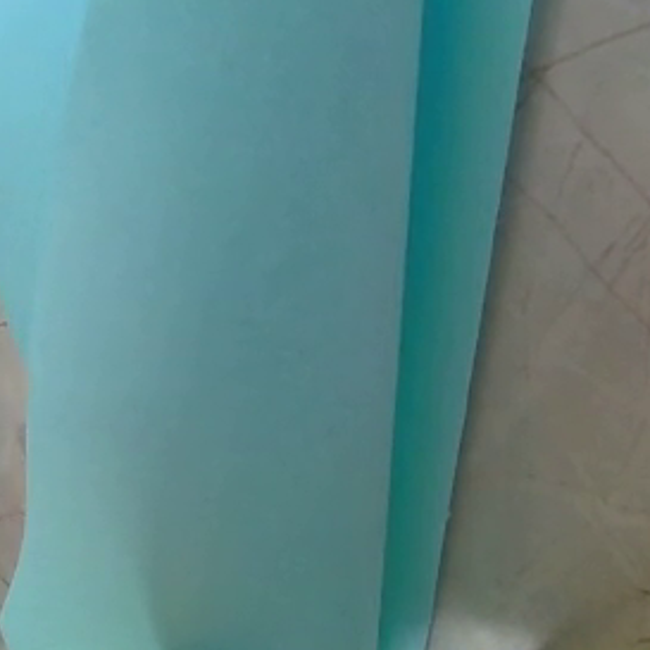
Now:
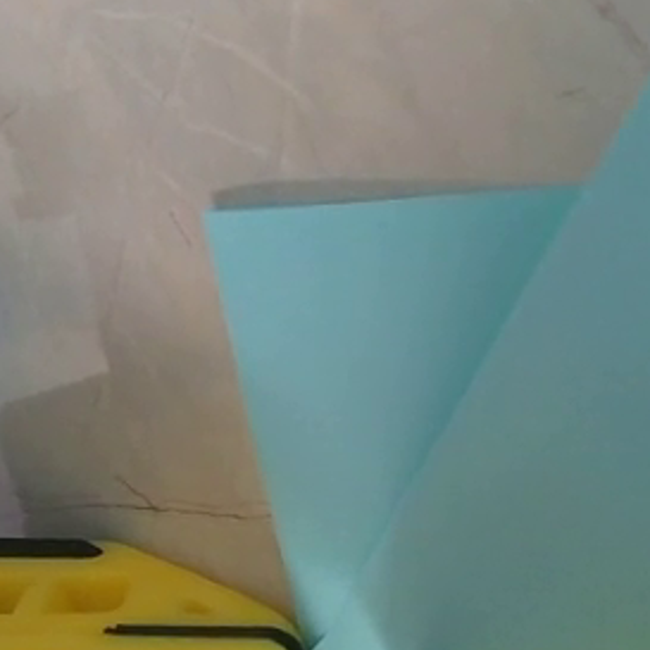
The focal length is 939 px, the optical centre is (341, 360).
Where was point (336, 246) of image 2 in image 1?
[32, 8]
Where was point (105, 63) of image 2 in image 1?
out of view
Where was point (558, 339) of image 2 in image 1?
[185, 33]
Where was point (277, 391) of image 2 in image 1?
[13, 176]
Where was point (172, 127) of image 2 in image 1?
out of view
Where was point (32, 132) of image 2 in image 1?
out of view
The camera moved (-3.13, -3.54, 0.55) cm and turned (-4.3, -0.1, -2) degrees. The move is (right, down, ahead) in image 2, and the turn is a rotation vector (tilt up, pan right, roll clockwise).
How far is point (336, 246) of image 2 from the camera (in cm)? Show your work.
Same point in image 1: (32, 8)
Lens distortion: small
With the camera's turn undone = (32, 8) rotated by (4.3, 0.1, 2) degrees = (38, -86)
Parallax in y = -86 - 246 = -332 px
Pixels from centre = -86 - 360 = -446 px
Depth = (focal length · move down - pixels from centre · move ahead) / parallax = (939 · (-3.54) - (-446) · 0.55) / (-332) = (-3324.06 - (-245.3)) / (-332) = -3078.76 / (-332) = 9.3 cm
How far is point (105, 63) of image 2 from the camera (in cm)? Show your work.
Same point in image 1: out of view, so can't triangulate
Depth ≈ 10.2 cm
